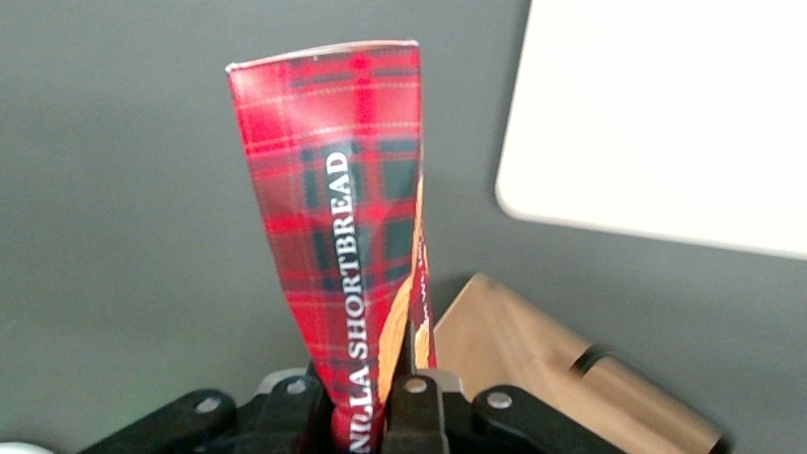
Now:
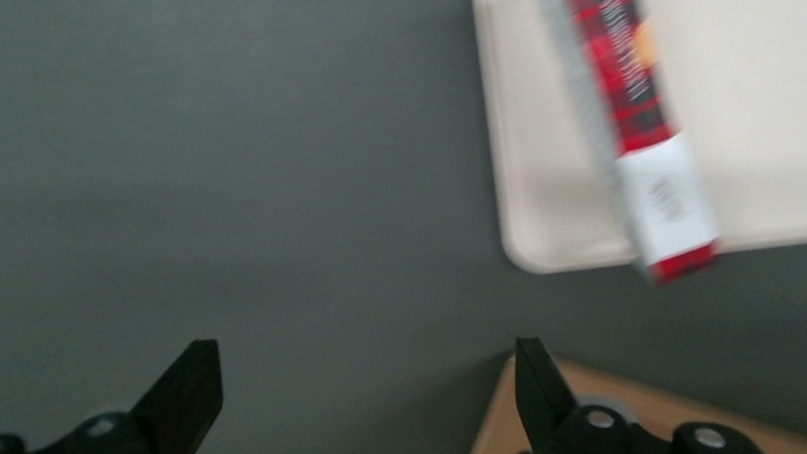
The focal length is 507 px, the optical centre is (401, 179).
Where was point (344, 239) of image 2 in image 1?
hidden
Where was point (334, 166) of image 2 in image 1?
hidden
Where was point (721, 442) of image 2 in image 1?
on the gripper
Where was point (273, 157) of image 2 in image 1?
hidden
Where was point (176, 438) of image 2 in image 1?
on the gripper
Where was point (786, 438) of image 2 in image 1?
[644, 389]
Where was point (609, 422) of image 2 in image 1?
on the gripper
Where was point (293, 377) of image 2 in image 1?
hidden
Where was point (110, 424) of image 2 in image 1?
on the gripper
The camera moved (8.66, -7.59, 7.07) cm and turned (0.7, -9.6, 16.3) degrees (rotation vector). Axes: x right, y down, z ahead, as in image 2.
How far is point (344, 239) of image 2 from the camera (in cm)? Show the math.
Match in image 1: hidden, so can't triangulate
Depth by eye ≈ 44.0 cm
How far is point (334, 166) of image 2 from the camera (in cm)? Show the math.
Match in image 1: hidden, so can't triangulate
Depth by eye ≈ 42.7 cm
